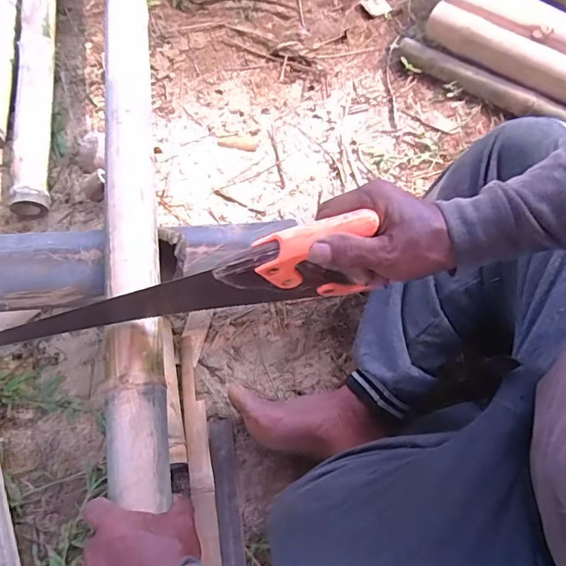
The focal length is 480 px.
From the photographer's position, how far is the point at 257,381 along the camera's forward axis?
67.0cm

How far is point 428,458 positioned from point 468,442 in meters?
0.043

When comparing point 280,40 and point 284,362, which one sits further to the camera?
point 280,40

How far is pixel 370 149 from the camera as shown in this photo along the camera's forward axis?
891mm

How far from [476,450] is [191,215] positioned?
591 millimetres

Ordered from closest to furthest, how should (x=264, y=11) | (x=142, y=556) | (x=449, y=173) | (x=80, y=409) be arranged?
(x=142, y=556) < (x=449, y=173) < (x=80, y=409) < (x=264, y=11)

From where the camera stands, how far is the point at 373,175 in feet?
2.852

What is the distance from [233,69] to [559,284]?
79.7 cm

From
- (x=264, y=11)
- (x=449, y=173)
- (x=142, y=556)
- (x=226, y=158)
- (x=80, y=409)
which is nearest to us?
(x=142, y=556)

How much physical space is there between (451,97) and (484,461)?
0.728m

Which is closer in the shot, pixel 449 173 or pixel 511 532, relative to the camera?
pixel 511 532

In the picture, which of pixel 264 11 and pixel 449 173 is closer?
pixel 449 173

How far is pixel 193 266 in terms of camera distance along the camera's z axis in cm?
58.3

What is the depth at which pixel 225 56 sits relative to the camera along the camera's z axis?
104.7 cm

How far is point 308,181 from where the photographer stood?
2.837 feet

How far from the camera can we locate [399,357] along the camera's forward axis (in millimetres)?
557

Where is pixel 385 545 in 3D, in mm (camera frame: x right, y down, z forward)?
(94, 242, 420)

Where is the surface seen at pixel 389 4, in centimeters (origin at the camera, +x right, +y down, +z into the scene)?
(23.0, -60.1, 110.7)

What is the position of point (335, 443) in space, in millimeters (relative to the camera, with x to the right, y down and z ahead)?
(65, 199, 574)

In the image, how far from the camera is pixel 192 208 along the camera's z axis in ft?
2.778

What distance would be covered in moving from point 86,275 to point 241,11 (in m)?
0.822

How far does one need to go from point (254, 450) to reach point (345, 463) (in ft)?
0.511

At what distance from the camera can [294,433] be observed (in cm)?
57.4
